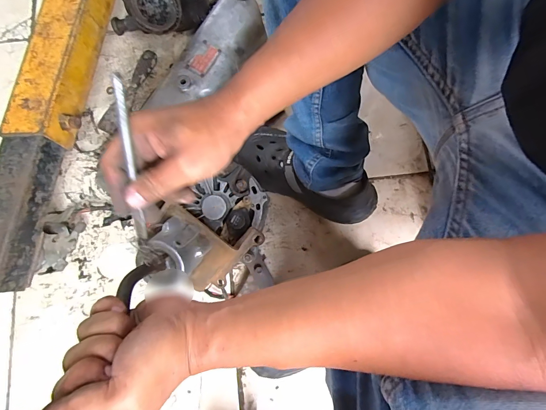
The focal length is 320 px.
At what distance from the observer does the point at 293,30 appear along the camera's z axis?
0.26 metres

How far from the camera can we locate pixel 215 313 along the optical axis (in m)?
0.24

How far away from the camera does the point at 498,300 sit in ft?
0.59

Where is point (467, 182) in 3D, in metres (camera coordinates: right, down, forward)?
(0.173, -0.020, 0.284)

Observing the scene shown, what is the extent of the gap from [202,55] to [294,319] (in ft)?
1.78

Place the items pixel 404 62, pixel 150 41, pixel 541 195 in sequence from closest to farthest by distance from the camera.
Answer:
pixel 541 195
pixel 404 62
pixel 150 41

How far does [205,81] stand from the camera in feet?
1.95

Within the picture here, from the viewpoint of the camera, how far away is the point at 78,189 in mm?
618

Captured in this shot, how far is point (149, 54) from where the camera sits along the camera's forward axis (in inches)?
25.89

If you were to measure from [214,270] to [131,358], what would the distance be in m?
0.20

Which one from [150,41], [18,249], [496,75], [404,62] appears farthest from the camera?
[150,41]

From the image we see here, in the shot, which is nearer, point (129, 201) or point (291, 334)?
point (291, 334)

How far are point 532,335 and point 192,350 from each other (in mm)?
203

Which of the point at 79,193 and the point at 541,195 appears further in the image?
the point at 79,193

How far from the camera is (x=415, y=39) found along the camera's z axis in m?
0.31

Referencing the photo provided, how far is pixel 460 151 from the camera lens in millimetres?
298

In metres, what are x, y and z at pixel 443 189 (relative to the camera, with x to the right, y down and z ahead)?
(0.165, -0.015, 0.310)

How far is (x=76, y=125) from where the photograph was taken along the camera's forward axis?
1.694 ft

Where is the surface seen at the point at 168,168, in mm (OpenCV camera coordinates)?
(-79, -27, 243)

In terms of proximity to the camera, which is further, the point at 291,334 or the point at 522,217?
the point at 522,217

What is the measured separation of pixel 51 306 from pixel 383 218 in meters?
0.62

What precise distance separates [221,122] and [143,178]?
0.08 m

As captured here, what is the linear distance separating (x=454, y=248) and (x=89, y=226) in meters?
0.61
